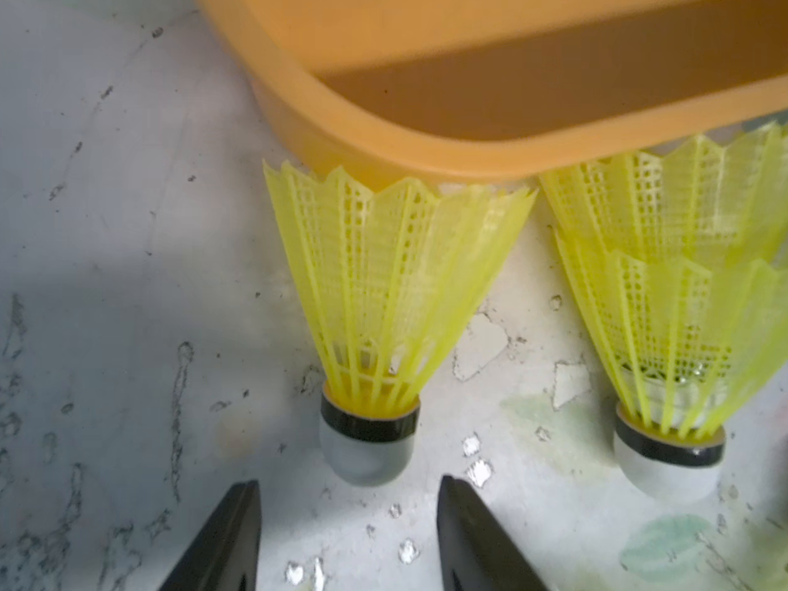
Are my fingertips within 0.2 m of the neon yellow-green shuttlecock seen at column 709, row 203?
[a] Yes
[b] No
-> [a]
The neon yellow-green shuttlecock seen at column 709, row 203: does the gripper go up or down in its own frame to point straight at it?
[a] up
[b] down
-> [a]
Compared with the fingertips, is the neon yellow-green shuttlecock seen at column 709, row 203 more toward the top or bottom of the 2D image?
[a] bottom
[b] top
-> [b]
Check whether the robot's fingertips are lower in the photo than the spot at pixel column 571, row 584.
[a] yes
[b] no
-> [b]
